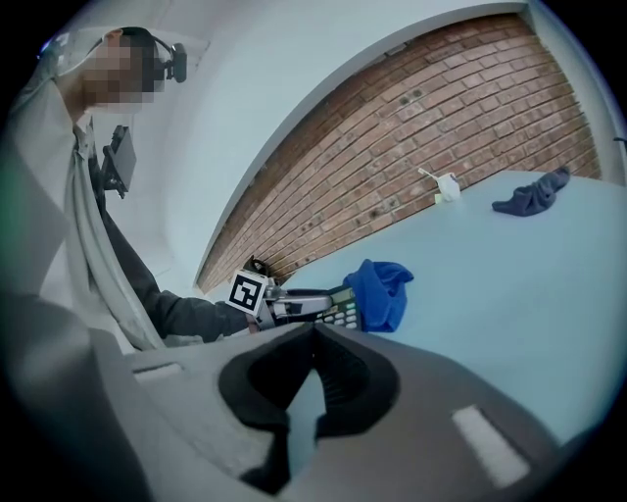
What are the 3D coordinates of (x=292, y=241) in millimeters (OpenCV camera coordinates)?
(-145, -56, 997)

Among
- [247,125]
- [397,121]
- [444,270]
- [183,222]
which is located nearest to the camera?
[444,270]

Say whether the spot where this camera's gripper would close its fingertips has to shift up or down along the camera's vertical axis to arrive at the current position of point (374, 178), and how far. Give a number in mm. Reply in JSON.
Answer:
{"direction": "up", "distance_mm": 377}

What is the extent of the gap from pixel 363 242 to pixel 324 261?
244 millimetres

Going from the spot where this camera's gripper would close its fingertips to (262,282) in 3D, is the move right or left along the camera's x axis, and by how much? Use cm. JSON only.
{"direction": "left", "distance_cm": 8.7}

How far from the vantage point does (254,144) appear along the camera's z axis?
667 mm

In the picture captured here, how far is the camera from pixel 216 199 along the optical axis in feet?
3.360

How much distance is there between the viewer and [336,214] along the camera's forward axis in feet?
2.538

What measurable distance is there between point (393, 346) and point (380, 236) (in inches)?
24.56

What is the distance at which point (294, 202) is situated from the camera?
2.845ft

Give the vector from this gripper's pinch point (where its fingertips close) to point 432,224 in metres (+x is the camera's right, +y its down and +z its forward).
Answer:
(0.401, -0.139, 0.307)

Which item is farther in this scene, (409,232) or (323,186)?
(323,186)

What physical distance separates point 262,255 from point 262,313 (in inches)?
40.73

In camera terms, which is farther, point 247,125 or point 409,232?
point 247,125

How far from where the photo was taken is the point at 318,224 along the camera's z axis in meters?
0.846

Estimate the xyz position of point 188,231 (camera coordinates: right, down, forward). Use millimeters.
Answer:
(-1641, -238, 1606)

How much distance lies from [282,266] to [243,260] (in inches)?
21.13

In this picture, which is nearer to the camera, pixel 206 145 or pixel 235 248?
pixel 206 145

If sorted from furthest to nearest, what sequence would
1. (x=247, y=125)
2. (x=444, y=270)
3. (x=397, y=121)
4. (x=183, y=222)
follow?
(x=183, y=222) → (x=247, y=125) → (x=397, y=121) → (x=444, y=270)

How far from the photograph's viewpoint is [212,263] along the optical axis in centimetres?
191.2

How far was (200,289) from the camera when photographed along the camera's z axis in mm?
2910

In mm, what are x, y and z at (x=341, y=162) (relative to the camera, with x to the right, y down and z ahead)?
(133, -423, 651)

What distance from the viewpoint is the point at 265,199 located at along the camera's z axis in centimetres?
96.8

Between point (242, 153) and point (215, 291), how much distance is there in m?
1.628

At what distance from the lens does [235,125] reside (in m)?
0.663

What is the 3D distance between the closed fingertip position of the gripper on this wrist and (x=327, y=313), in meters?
0.198

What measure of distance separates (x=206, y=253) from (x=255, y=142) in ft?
5.128
